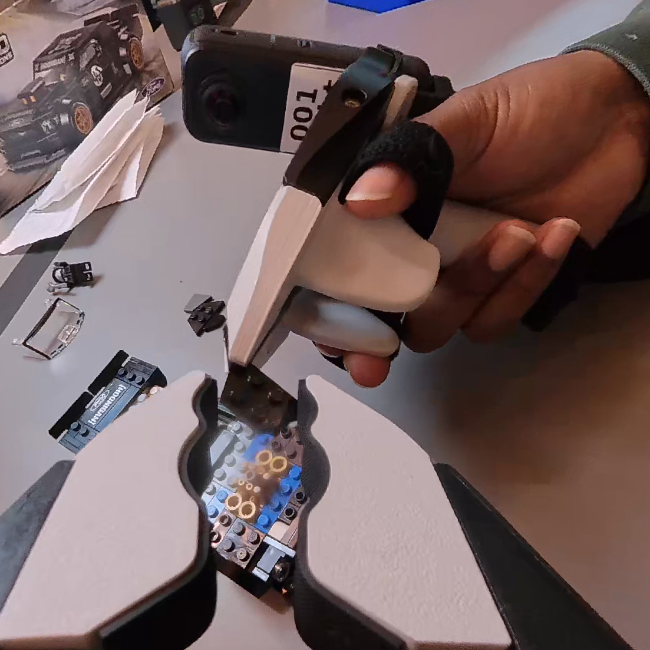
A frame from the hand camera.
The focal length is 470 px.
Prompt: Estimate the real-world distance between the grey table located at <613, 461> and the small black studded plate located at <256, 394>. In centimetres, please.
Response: approximately 15.1 centimetres

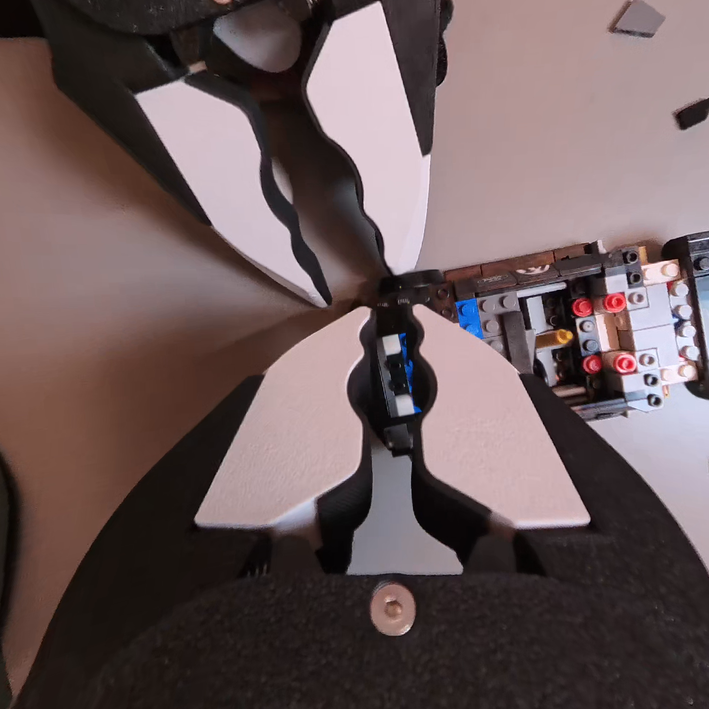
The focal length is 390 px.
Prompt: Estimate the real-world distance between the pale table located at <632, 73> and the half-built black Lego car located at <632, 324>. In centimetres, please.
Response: approximately 11.3 centimetres

